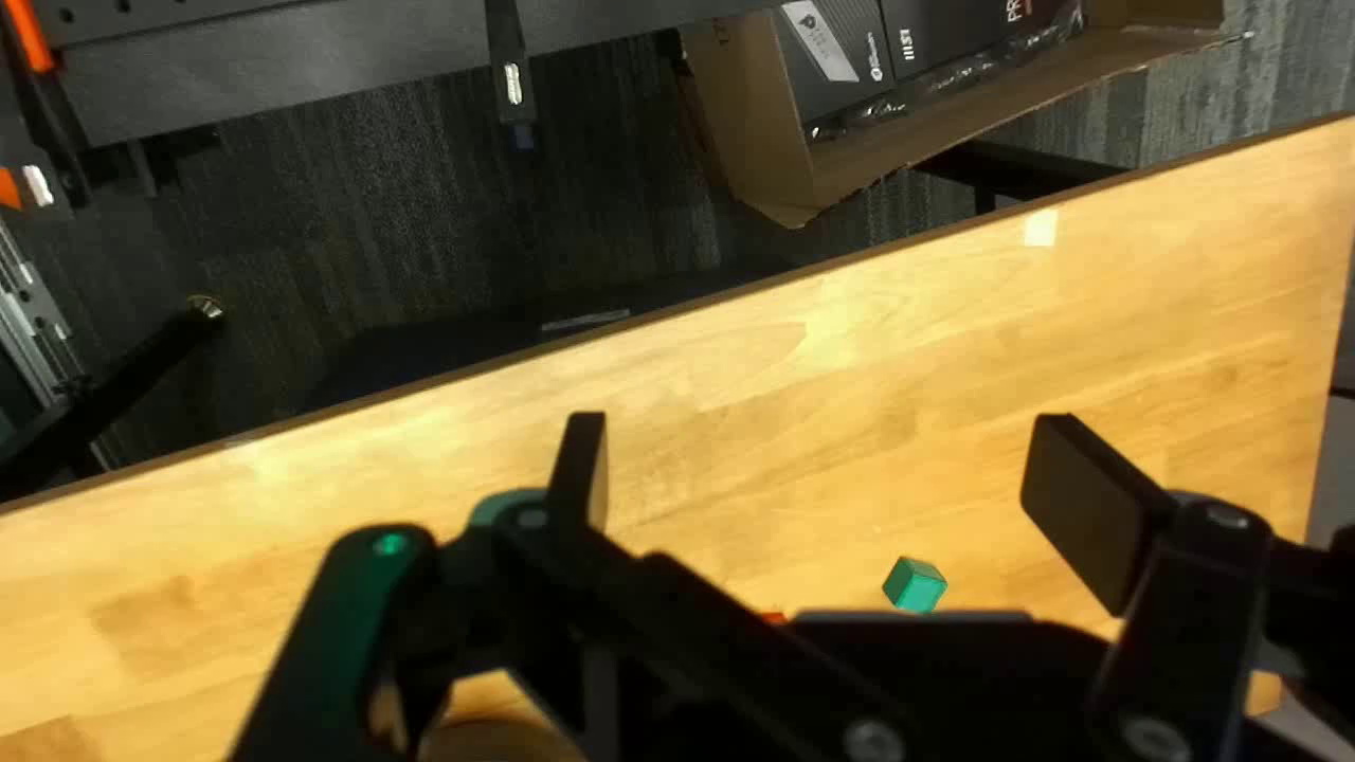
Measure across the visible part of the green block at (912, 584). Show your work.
True size ≈ 4.7 cm
Opposite edges: (890, 572), (938, 600)
Size in the image = sqrt((938 - 890)^2 + (600 - 572)^2) = 56 px
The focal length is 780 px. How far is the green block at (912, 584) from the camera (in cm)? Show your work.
Distance = focal length * true size / size in the image = 780 * 4.7 / 56 = 65.5 cm
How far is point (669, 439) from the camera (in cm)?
53.1
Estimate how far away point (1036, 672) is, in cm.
8.8
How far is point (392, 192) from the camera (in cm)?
113.0
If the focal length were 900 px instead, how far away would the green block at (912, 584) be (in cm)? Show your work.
Distance = focal length * true size / size in the image = 900 * 4.7 / 56 = 75.5 cm
